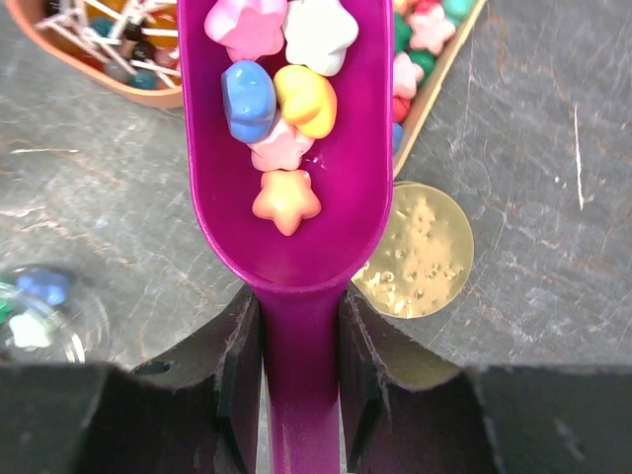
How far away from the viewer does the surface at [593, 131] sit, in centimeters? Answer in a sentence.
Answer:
From the viewpoint of this photo, the surface at [593, 131] is 28.7 cm away.
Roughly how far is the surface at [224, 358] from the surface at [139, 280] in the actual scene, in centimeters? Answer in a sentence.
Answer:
The vector from the surface at [224, 358] to the surface at [139, 280] has a length of 18.4 cm.
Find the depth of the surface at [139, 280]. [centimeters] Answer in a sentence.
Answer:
Along the camera's viewing axis, the surface at [139, 280] is 24.3 cm out.
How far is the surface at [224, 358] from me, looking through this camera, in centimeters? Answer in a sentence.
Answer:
The camera sees the surface at [224, 358] at a depth of 7.9 cm.
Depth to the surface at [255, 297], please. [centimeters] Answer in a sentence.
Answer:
From where the picture was taken, the surface at [255, 297] is about 12.0 cm away.
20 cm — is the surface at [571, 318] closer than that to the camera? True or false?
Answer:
false
